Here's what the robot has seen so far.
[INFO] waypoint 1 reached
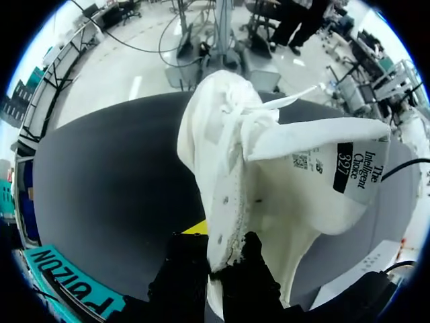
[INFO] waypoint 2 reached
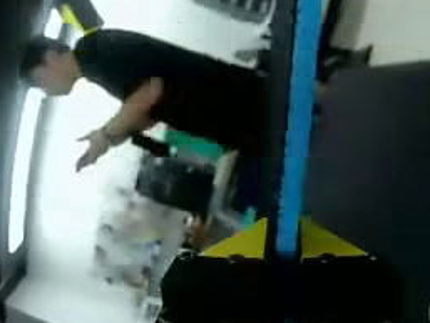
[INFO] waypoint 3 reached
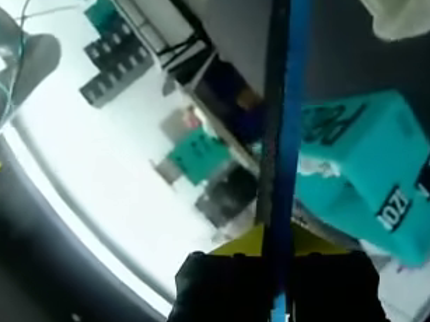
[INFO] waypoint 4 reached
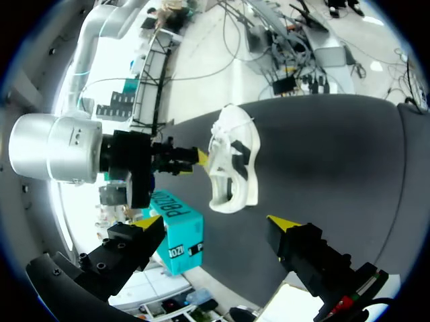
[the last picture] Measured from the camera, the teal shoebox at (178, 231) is 459 mm away.
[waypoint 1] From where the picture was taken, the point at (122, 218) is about 178 mm away.
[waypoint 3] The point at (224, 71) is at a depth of 2848 mm.
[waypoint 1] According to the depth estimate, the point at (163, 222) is 179 mm from the camera.
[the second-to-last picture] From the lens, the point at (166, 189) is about 3223 mm away.
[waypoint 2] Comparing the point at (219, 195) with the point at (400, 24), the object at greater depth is the point at (219, 195).
